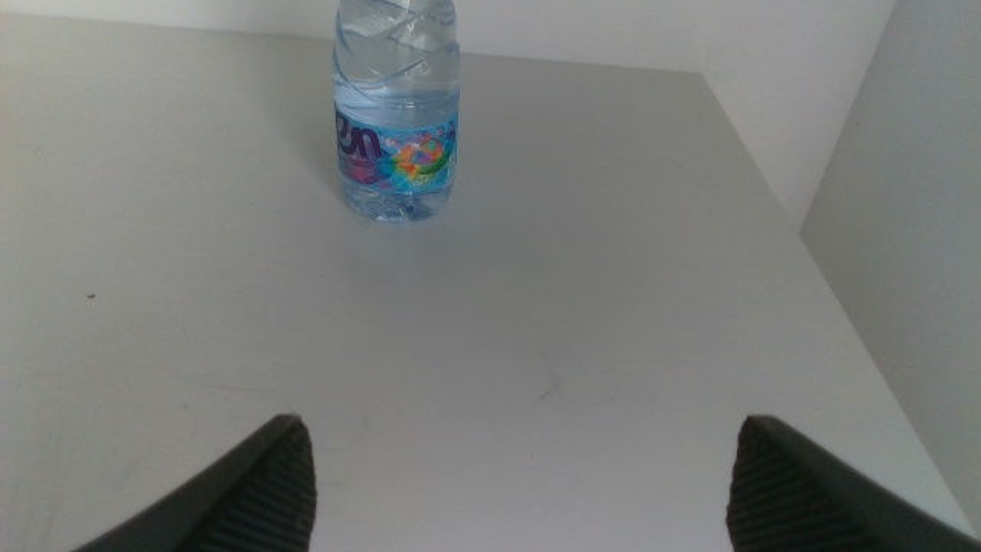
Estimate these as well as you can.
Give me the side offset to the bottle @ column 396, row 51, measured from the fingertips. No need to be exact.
51 mm to the left

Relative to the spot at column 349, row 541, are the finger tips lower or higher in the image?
Higher

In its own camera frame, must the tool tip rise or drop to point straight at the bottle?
Up

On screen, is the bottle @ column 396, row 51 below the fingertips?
No

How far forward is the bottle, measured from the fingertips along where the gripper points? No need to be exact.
241 mm

